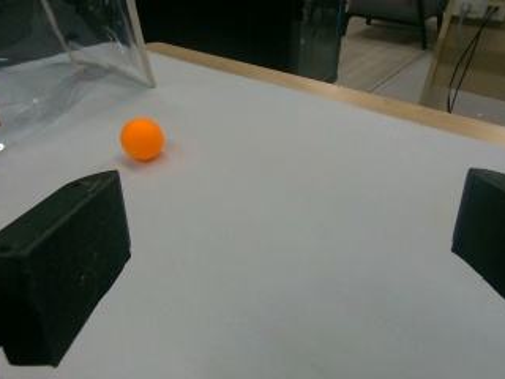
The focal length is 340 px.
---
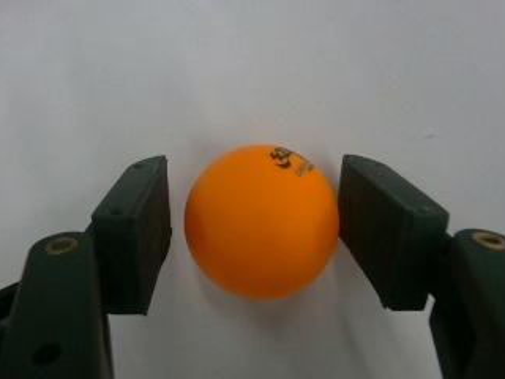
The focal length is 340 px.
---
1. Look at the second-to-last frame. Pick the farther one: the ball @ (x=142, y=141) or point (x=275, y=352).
ball @ (x=142, y=141)
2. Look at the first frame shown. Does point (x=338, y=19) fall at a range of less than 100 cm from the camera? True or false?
false
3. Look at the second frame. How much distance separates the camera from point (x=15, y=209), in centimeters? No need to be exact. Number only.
11
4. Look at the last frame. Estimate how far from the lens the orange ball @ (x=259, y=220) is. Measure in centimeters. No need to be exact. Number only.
8
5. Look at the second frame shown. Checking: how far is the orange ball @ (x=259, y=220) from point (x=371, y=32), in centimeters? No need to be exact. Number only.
9
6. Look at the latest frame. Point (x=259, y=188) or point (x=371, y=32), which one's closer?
point (x=259, y=188)
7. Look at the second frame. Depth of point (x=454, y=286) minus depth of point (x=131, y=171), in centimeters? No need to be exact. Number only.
-2
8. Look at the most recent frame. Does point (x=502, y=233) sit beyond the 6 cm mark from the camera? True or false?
true
